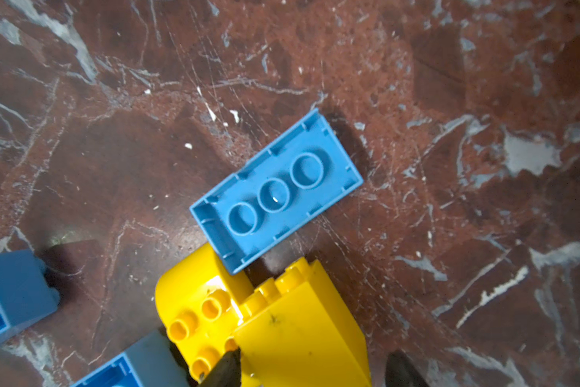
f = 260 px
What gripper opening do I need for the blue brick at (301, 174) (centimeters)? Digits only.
3.2
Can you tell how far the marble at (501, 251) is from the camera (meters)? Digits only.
0.103
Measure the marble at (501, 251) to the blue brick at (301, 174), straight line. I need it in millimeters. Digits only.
86
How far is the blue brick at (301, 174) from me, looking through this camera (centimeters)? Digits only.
10.0
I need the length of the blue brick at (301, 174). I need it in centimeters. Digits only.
6.4
